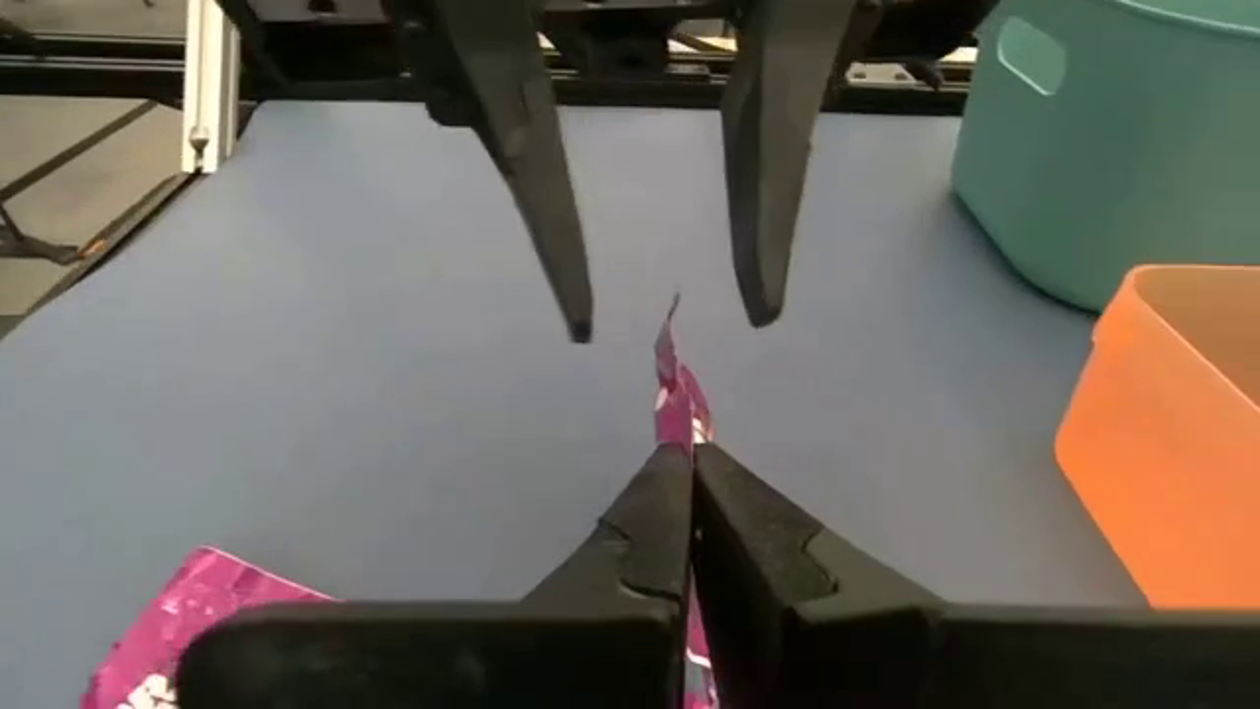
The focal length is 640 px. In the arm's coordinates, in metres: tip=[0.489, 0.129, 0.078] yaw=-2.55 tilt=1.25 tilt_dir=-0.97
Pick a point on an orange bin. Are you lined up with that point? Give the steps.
Orange bin: pixel (1156, 446)
Spot straight below the gripper: (684, 680)
Offset right in the image ≈ 0.129 m
Offset up in the image ≈ 0.047 m
Image right, in the arm's axes = (cos(yaw), sin(yaw)) = (cos(-2.55), sin(-2.55)) = (-0.830, -0.558)
Image up, in the arm's axes = (-sin(yaw), cos(yaw)) = (0.558, -0.830)
Move = offset right × image right + offset up × image up = 0.129 × (-0.830, -0.558) + 0.047 × (0.558, -0.830) = (-0.081, -0.111) m
Goal = tip + move = (0.489, 0.129) + (-0.081, -0.111) = (0.408, 0.018) m
Length of the move = √((-0.081)² + (-0.111)²) = 0.137 m
Lined up (within 0.02 m)? 0.137 ≥ 0.02, so no
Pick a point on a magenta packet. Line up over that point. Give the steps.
Magenta packet: pixel (217, 583)
Spot straight below the gripper: (684, 680)
Offset right in the image ≈ -0.122 m
Offset up in the image ≈ 0.018 m
Image right, in the arm's axes = (cos(yaw), sin(yaw)) = (cos(-2.55), sin(-2.55)) = (-0.830, -0.558)
Image up, in the arm's axes = (-sin(yaw), cos(yaw)) = (0.558, -0.830)
Move = offset right × image right + offset up × image up = -0.122 × (-0.830, -0.558) + 0.018 × (0.558, -0.830) = (0.111, 0.053) m
Goal = tip + move = (0.489, 0.129) + (0.111, 0.053) = (0.600, 0.182) m
Length of the move = √(0.111² + 0.053²) = 0.123 m
Already lined up (within 0.02 m)? 0.123 ≥ 0.02, so no
